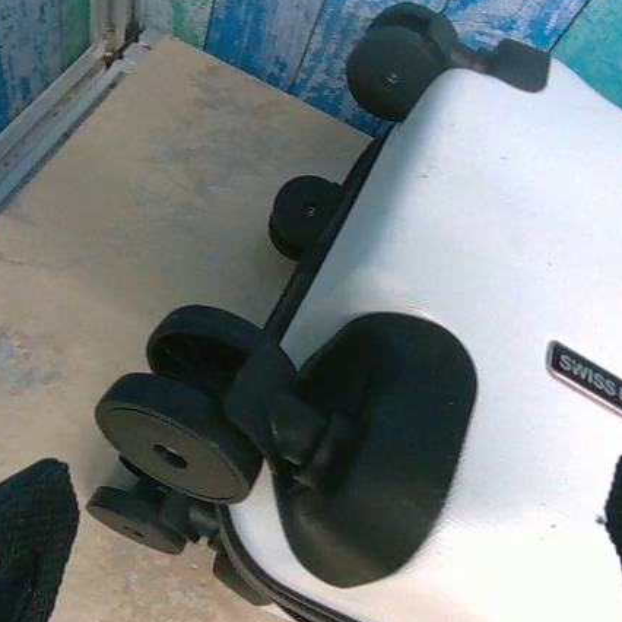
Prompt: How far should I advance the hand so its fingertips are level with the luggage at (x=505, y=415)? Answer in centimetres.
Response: 7.7 cm ahead.

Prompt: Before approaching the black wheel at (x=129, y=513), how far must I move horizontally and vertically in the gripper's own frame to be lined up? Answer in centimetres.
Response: It's 10.8 cm to the left and 16.0 cm down in the gripper's frame.

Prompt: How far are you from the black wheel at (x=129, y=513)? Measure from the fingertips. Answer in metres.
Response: Approximately 0.235 m.

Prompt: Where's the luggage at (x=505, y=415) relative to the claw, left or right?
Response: Right, no doubt.

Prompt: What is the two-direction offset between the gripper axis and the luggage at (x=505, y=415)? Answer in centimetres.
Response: The sideways and vertical offset from the gripper's axis to the luggage at (x=505, y=415) is 5.3 cm to the right and 4.8 cm down.

